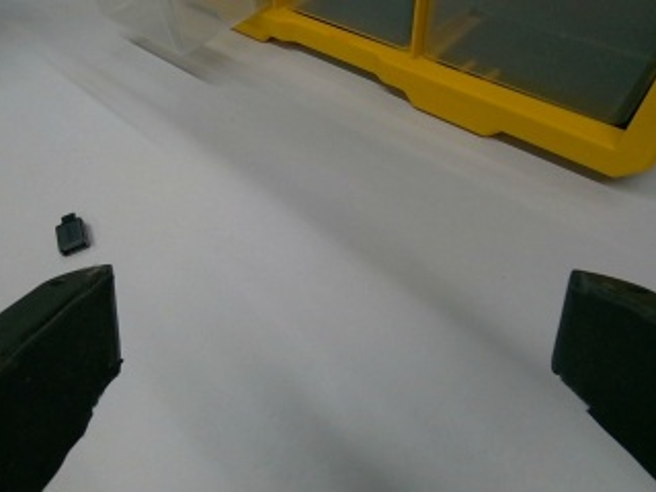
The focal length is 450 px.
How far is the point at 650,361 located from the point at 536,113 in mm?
191

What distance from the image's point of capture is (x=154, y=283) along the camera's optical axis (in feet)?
0.69

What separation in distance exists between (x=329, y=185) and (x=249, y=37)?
182mm

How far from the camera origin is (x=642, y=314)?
0.08 m

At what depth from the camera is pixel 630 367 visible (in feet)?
0.26

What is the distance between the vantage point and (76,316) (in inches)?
2.75

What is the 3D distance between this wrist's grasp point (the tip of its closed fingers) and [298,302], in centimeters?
8.9

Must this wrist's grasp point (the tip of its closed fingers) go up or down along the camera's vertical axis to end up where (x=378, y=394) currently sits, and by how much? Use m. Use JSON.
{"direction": "down", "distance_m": 0.051}

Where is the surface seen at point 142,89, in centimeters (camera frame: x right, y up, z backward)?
(-13.6, 11.5, -31.5)

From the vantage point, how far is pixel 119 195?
0.815 ft

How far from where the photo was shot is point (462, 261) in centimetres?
20.8

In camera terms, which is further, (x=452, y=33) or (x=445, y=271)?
(x=452, y=33)

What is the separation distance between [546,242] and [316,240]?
4.16 inches

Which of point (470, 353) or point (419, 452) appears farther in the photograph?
point (470, 353)

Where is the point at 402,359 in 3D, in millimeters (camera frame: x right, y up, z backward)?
(29, -45, -181)

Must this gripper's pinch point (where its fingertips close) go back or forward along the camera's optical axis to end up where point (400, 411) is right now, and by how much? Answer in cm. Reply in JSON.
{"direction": "forward", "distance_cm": 5.6}

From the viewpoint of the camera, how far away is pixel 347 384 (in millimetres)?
176

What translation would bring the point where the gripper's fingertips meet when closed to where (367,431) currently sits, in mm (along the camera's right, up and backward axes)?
(15, -62, -52)

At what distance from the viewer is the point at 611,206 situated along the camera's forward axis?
22.4 cm

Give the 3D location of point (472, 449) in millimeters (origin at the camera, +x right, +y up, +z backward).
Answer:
(50, -71, -160)

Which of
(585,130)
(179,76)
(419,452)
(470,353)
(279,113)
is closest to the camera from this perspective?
(419,452)

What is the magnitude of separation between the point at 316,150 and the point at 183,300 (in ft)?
0.38

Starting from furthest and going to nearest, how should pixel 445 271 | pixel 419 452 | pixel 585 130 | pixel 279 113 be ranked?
pixel 279 113, pixel 585 130, pixel 445 271, pixel 419 452

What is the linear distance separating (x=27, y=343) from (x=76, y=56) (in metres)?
0.38

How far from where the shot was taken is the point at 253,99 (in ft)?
0.97

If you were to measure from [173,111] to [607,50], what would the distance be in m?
0.25

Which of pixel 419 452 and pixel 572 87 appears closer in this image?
pixel 419 452
